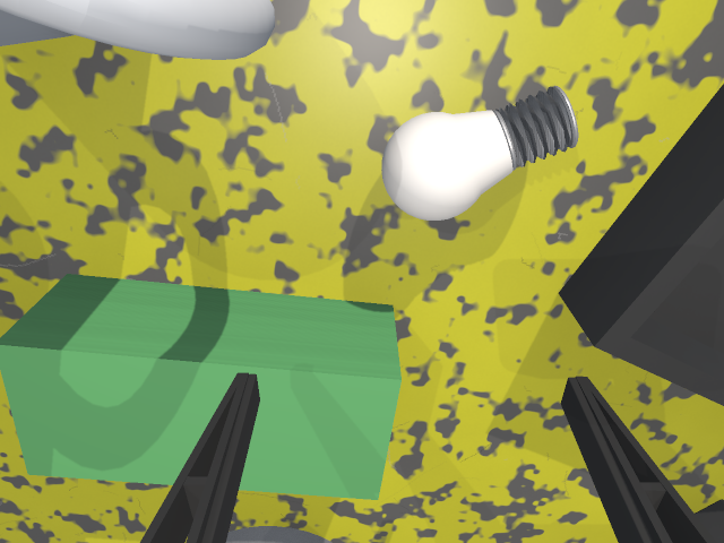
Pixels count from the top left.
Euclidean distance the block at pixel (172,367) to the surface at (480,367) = 10.6cm.
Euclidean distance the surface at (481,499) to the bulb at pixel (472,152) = 16.0cm.
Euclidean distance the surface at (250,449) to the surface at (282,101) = 10.1cm.
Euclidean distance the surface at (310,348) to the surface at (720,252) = 13.1cm.
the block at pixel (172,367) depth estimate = 13.9cm.
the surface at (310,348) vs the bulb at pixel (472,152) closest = The bulb at pixel (472,152).
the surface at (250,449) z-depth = 15.3cm.
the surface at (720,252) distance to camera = 16.4cm.
